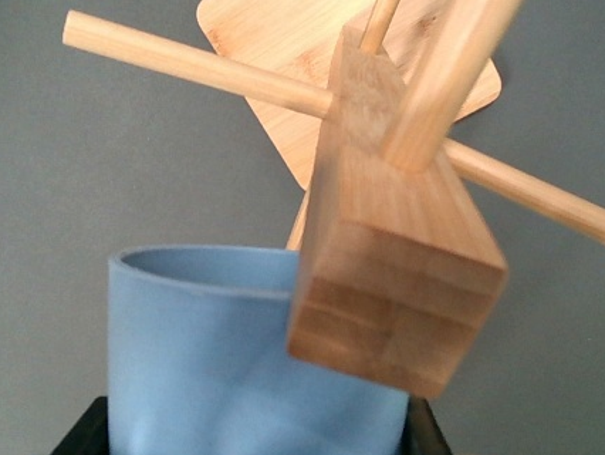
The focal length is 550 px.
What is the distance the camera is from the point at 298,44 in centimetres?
38.3

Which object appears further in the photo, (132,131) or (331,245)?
(132,131)

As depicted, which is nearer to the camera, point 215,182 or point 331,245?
point 331,245

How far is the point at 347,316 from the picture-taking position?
79mm

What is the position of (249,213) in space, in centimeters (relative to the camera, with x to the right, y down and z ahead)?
(-4.4, -1.1, 44.8)

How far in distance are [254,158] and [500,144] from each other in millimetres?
185

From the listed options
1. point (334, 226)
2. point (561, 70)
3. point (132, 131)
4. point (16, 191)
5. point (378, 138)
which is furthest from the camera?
point (16, 191)

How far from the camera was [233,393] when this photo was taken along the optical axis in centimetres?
10.5

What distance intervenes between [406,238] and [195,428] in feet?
0.20

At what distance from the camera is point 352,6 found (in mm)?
372

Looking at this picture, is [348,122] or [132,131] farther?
[132,131]

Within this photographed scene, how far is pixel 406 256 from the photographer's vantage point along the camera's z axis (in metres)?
0.07

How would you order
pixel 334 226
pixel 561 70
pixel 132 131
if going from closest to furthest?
pixel 334 226 → pixel 561 70 → pixel 132 131

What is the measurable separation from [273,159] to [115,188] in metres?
0.13

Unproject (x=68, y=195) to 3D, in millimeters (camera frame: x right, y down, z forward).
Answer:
(-196, -27, 453)

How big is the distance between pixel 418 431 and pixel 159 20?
13.87 inches

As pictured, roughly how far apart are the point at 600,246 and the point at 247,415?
414mm

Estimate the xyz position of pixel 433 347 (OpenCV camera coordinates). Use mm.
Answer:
(19, 17, 80)

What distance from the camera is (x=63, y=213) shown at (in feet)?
1.51

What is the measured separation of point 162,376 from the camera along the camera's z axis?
0.353ft

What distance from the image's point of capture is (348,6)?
372 millimetres

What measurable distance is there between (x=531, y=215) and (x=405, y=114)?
0.38 meters

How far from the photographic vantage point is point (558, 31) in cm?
38.0
